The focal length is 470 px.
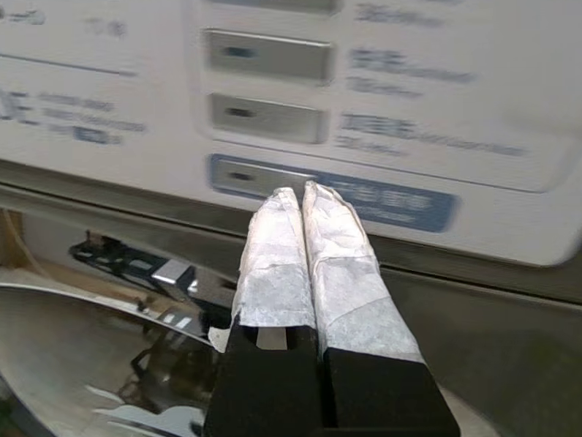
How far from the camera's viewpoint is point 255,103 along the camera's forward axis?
12.1 cm

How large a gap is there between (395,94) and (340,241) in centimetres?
3.8

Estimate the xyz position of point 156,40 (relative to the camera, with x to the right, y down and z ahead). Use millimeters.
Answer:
(-33, -43, 114)

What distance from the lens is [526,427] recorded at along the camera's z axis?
0.543 ft

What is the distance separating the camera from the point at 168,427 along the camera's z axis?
13.26 inches

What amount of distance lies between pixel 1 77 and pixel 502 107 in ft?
0.43

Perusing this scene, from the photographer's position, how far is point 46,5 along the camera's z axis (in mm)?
113

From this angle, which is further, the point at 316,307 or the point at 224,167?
the point at 224,167

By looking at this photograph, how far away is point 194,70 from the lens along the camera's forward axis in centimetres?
11.8

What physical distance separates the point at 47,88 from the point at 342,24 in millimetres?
81

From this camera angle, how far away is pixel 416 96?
0.11m

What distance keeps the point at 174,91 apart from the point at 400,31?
0.188ft

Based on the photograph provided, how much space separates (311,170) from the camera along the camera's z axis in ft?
0.42

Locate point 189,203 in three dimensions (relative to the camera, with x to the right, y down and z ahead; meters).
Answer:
(-0.030, -0.005, 0.141)

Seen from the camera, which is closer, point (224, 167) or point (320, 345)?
point (320, 345)

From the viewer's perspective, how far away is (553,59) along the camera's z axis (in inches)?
4.20
